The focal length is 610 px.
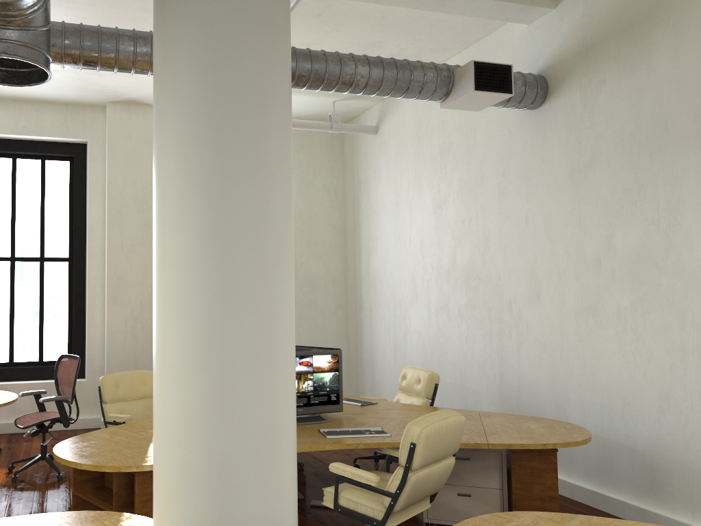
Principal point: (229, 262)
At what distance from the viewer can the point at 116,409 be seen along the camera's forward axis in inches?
226

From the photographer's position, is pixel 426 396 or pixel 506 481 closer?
pixel 506 481

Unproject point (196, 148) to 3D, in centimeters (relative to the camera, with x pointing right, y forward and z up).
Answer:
(-11, 203, 38)

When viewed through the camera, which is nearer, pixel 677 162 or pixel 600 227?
pixel 677 162

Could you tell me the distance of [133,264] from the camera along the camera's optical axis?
27.2 feet

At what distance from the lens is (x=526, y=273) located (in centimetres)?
574

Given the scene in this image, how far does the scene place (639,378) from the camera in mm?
4622

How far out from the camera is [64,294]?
15043 millimetres

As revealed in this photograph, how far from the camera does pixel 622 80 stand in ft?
15.7

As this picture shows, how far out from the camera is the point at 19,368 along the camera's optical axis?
26.9 feet

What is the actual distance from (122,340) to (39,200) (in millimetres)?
7837

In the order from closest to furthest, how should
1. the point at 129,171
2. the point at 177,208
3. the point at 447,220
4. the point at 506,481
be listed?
the point at 177,208, the point at 506,481, the point at 447,220, the point at 129,171

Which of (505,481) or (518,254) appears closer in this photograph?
(505,481)

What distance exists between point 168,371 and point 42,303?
6842 mm

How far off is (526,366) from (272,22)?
484cm

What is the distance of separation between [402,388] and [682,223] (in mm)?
2886

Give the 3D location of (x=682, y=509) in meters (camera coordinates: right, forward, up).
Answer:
(3.20, 4.29, -1.75)

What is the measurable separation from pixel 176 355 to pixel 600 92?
468 cm

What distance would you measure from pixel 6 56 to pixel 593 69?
4.60 m

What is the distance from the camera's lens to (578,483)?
513 centimetres

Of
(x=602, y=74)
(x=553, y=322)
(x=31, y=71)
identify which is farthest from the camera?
(x=553, y=322)

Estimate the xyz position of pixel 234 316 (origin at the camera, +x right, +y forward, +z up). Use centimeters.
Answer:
(2, 199, -18)

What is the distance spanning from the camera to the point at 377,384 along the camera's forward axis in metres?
8.43
